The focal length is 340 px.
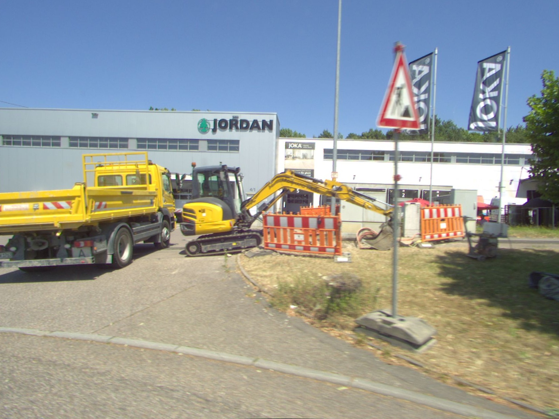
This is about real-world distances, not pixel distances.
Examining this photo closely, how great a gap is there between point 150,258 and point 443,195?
3677 centimetres

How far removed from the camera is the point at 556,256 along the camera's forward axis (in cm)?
806

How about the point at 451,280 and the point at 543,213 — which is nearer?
the point at 451,280

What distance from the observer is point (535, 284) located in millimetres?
5380

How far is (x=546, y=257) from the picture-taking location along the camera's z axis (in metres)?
8.02

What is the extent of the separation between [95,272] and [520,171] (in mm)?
44398

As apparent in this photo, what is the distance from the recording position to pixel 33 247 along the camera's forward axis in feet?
23.4

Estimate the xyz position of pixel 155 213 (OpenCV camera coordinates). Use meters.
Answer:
(-3.85, 0.12, 10.65)

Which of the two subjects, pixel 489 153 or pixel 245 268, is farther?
pixel 489 153

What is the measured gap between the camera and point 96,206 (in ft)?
24.0

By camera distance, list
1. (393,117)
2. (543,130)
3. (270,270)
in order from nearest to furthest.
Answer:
(393,117) → (270,270) → (543,130)

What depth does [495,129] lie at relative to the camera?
45.5ft

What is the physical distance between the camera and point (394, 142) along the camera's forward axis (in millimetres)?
39618

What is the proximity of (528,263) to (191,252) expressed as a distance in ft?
26.7

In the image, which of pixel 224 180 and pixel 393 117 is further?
pixel 224 180

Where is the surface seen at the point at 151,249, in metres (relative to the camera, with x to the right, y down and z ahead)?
(-4.34, 1.29, 11.60)

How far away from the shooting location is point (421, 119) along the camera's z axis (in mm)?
3909

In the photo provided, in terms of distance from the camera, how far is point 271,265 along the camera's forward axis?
308 inches

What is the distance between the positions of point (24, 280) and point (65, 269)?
1.10 meters

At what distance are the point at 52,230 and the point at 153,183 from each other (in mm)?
4185

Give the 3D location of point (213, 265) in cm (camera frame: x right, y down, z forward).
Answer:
(-157, 128, 819)

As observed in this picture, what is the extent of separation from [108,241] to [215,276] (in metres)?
2.74

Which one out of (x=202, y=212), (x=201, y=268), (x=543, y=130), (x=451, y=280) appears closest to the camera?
(x=451, y=280)
